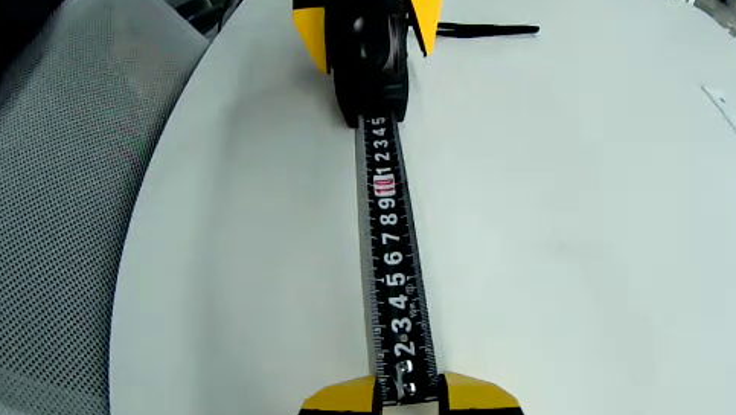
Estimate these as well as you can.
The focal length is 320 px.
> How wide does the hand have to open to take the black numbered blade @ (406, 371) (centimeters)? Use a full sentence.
Side to side, the width of the black numbered blade @ (406, 371) is about 2.4 cm.
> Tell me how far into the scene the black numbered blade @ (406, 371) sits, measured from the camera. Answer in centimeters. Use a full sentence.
The black numbered blade @ (406, 371) sits 11.5 cm from the camera.
